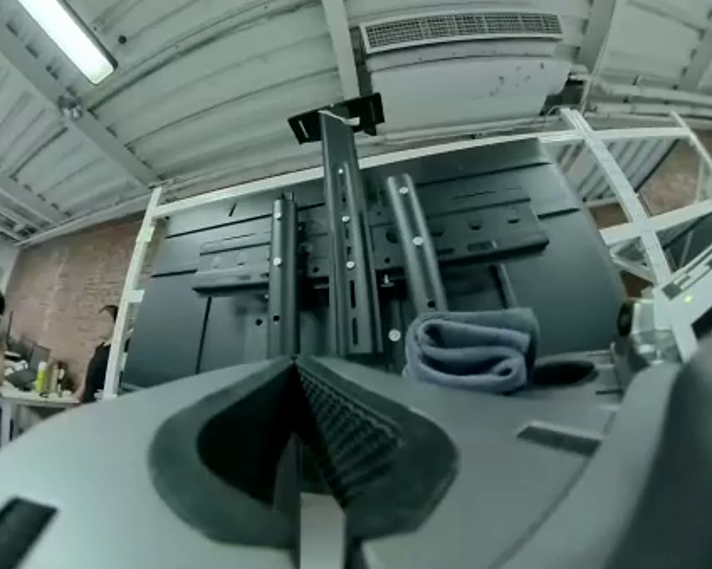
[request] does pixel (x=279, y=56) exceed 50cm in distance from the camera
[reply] Yes
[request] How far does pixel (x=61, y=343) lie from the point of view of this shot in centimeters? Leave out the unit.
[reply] 142.8
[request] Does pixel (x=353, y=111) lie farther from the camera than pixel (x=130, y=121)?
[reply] No
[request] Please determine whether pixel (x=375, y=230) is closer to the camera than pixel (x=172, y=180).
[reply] Yes
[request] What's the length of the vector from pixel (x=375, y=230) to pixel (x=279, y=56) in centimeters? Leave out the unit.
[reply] 151.9
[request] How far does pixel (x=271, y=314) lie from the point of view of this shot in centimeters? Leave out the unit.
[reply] 36.3
